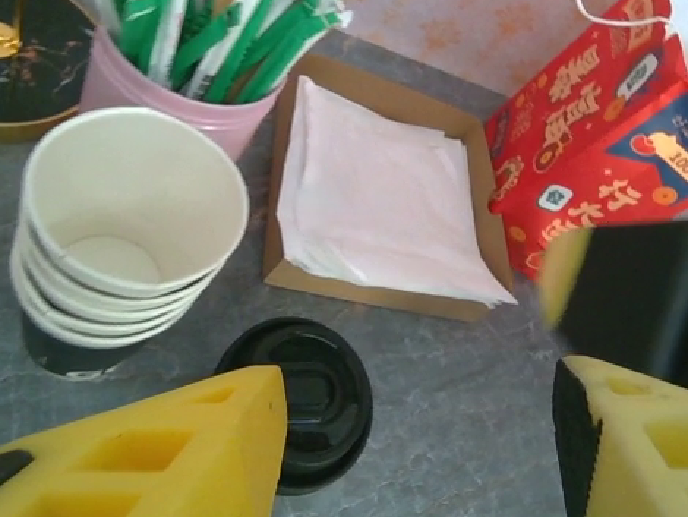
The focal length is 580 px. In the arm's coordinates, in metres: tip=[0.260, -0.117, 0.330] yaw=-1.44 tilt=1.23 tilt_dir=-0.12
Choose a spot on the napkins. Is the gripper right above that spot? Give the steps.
Napkins: pixel (378, 189)
Where the gripper would land: below the picture
Offset right in the picture ≈ 0.145 m
Offset up in the picture ≈ 0.294 m
Picture right, in the arm's axes = (cos(yaw), sin(yaw)) = (cos(-1.44), sin(-1.44)) = (0.130, -0.991)
Picture up, in the arm's axes = (-sin(yaw), cos(yaw)) = (0.991, 0.130)
Move = offset right * picture right + offset up * picture up = 0.145 * (0.130, -0.991) + 0.294 * (0.991, 0.130) = (0.310, -0.105) m
Target = tip + move = (0.260, -0.117) + (0.310, -0.105) = (0.570, -0.222) m
Distance to move = sqrt(0.310^2 + (-0.105)^2) = 0.327 m
Lined up (within 0.02 m)? 0.327 >= 0.02, so no
